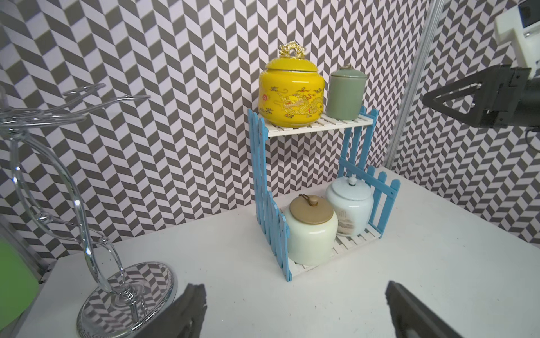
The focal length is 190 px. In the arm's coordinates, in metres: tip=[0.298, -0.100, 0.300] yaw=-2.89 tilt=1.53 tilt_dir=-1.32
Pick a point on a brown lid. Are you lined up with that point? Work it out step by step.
Brown lid: at (312, 210)
Spot straight below the gripper: below the picture
Gap right in the picture ≈ 0.060 m
Gap up in the picture ≈ 0.275 m
Picture right, in the arm's axes = (cos(yaw), sin(yaw)) = (cos(-2.89), sin(-2.89)) = (-0.969, -0.249)
Picture up, in the arm's axes = (-sin(yaw), cos(yaw)) = (0.249, -0.969)
Move = gap right · picture right + gap up · picture up = 0.060 · (-0.969, -0.249) + 0.275 · (0.249, -0.969) = (0.010, -0.281) m
New position = tip + move = (0.298, -0.100) + (0.010, -0.281) = (0.308, -0.381) m
Length of the move = √(0.010² + (-0.281)²) = 0.281 m
Lined up (within 0.02 m)? 0.281 ≥ 0.02, so no
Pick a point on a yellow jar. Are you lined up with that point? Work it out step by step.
Yellow jar: at (291, 83)
Spot straight below the gripper: below the picture
Gap right in the picture ≈ 0.008 m
Gap up in the picture ≈ 0.299 m
Picture right, in the arm's axes = (cos(yaw), sin(yaw)) = (cos(-2.89), sin(-2.89)) = (-0.969, -0.249)
Picture up, in the arm's axes = (-sin(yaw), cos(yaw)) = (0.249, -0.969)
Move = gap right · picture right + gap up · picture up = 0.008 · (-0.969, -0.249) + 0.299 · (0.249, -0.969) = (0.067, -0.292) m
New position = tip + move = (0.298, -0.100) + (0.067, -0.292) = (0.365, -0.392) m
Length of the move = √(0.067² + (-0.292)²) = 0.300 m
Lined up (within 0.02 m)? 0.300 ≥ 0.02, so no
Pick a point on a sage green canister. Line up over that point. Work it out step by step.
Sage green canister: at (347, 79)
Spot straight below the gripper: below the picture
Gap right in the picture ≈ 0.129 m
Gap up in the picture ≈ 0.393 m
Picture right, in the arm's axes = (cos(yaw), sin(yaw)) = (cos(-2.89), sin(-2.89)) = (-0.969, -0.249)
Picture up, in the arm's axes = (-sin(yaw), cos(yaw)) = (0.249, -0.969)
Move = gap right · picture right + gap up · picture up = 0.129 · (-0.969, -0.249) + 0.393 · (0.249, -0.969) = (-0.027, -0.413) m
New position = tip + move = (0.298, -0.100) + (-0.027, -0.413) = (0.271, -0.513) m
Length of the move = √((-0.027)² + (-0.413)²) = 0.414 m
Lined up before moving (within 0.02 m)? 0.414 ≥ 0.02, so no
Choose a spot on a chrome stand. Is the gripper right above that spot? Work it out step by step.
Chrome stand: at (130, 296)
Spot straight below the gripper: below the picture
Gap right in the picture ≈ -0.288 m
Gap up in the picture ≈ 0.150 m
Picture right, in the arm's axes = (cos(yaw), sin(yaw)) = (cos(-2.89), sin(-2.89)) = (-0.969, -0.249)
Picture up, in the arm's axes = (-sin(yaw), cos(yaw)) = (0.249, -0.969)
Move = gap right · picture right + gap up · picture up = -0.288 · (-0.969, -0.249) + 0.150 · (0.249, -0.969) = (0.316, -0.074) m
New position = tip + move = (0.298, -0.100) + (0.316, -0.074) = (0.614, -0.174) m
Length of the move = √(0.316² + (-0.074)²) = 0.325 m
Lined up (within 0.02 m)? 0.325 ≥ 0.02, so no
